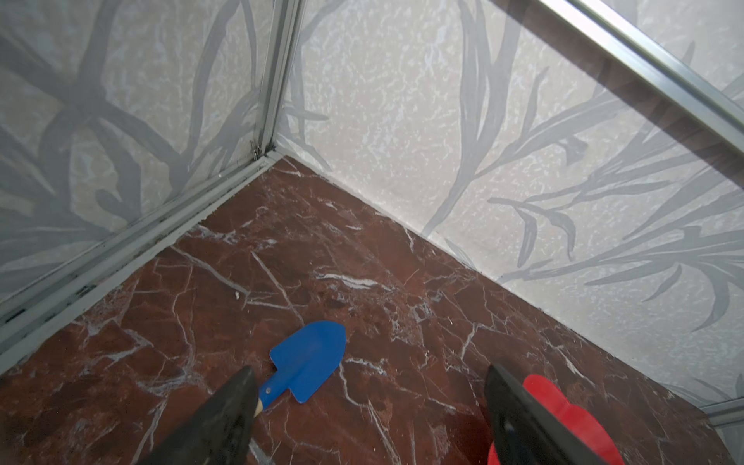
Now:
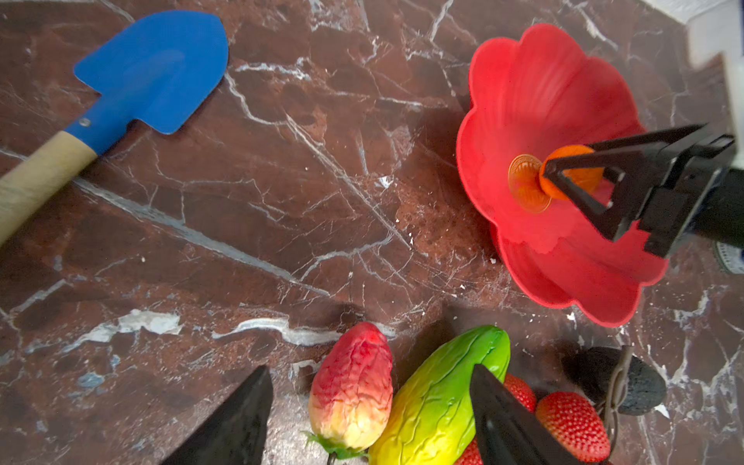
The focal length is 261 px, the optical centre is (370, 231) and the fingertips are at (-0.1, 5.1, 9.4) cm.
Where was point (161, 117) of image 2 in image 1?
[300, 389]
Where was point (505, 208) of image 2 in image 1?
out of view
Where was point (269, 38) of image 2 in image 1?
[367, 342]
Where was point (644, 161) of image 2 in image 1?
out of view
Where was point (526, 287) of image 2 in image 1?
out of view
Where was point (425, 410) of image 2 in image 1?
out of view
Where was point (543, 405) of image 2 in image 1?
out of view
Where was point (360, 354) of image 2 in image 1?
out of view
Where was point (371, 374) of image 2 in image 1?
out of view
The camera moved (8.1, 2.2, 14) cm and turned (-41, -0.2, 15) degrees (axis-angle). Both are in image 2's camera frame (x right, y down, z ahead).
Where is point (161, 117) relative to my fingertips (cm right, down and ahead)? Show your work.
In image 1: (300, 389)
Lens distortion: small
With the camera's turn undone = (300, 389) rotated by (41, 0.2, -15) degrees = (325, 198)
Shift in x = 325 - 161 = 164 px
Pixels from centre = 325 - 370 = -45 px
Depth = (focal length × move right - pixels from centre × move ahead) / shift = (261 × 8.1 - (-45) × 14) / 164 = (2114.1 - (-630)) / 164 = 2744.1 / 164 = 16.7 cm
Right of the camera ≈ -13.4 cm
Down from the camera ≈ -6.8 cm
From the fingertips = (right, down, depth) - fingertips = (-13.4, -6.8, 16.7) - (-0.1, 5.1, 9.4) = (-13.3, -11.9, 7.3) cm
Would closing now pinch that exact spot? no
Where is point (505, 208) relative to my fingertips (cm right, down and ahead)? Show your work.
In image 1: out of view, so can't triangulate
Depth ≈ 25.7 cm
Right of the camera ≈ 13.2 cm
Down from the camera ≈ -2.1 cm
From the fingertips = (right, down, depth) - fingertips = (13.2, -2.1, 25.7) - (-0.1, 5.1, 9.4) = (13.3, -7.2, 16.3) cm
Would closing now pinch that exact spot? no
